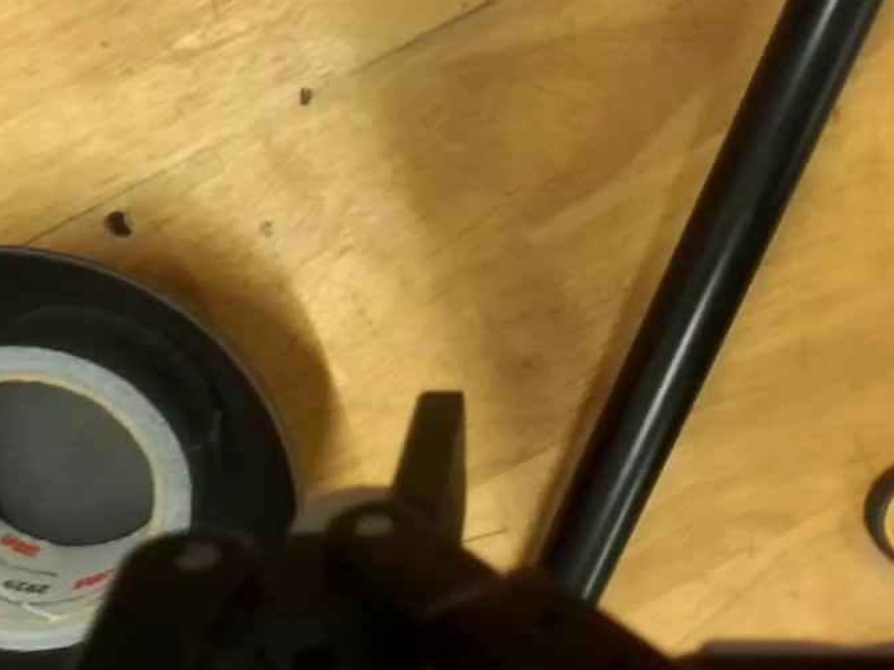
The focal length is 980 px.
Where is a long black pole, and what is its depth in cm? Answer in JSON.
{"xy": [759, 173], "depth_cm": 31.2}
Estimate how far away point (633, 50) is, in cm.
34.0
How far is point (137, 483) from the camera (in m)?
0.351
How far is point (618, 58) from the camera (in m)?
0.341
